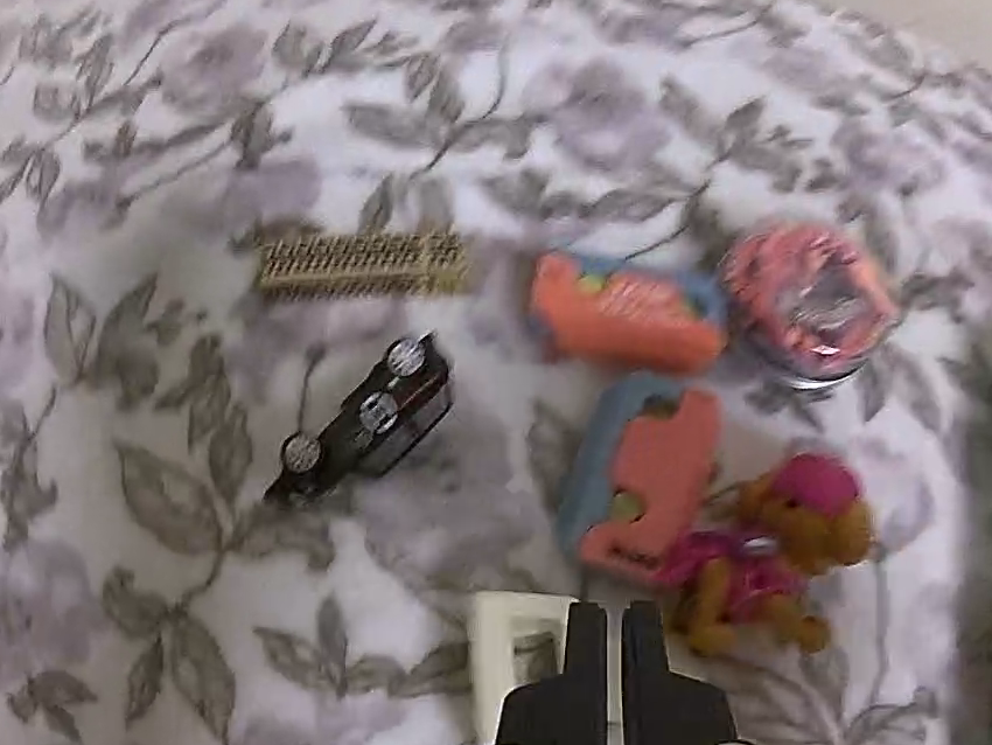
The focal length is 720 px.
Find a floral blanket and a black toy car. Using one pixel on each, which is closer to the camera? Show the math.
Floral blanket: pixel (0, 635), depth ~ 18.1 cm
Black toy car: pixel (403, 398), depth ~ 21.6 cm
Depths: 18.1 < 21.6
Closer to the camera: floral blanket
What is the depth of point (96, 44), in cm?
30.0
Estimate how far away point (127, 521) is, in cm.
20.9
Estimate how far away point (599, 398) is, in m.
0.247
